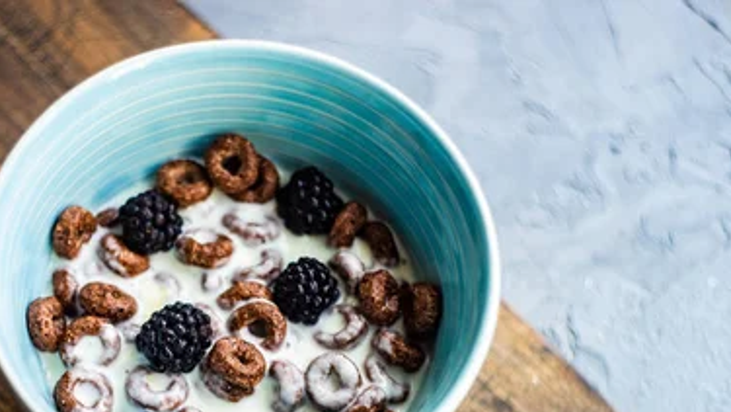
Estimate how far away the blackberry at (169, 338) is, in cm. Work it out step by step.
Endpoints: (134, 338), (213, 338)
Actual size ≈ 2.3 cm
Size in the image = 213 - 134 = 79 px
Focal length ≈ 1740 px
Distance = focal length · actual size / size in the image = 1740 · 2.3 / 79 = 50.7 cm
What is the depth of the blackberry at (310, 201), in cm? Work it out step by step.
Endpoints: (310, 166), (310, 235)
Actual size ≈ 2.1 cm
Size in the image = 235 - 166 = 69 px
Distance = focal length · actual size / size in the image = 1740 · 2.1 / 69 = 53.0 cm
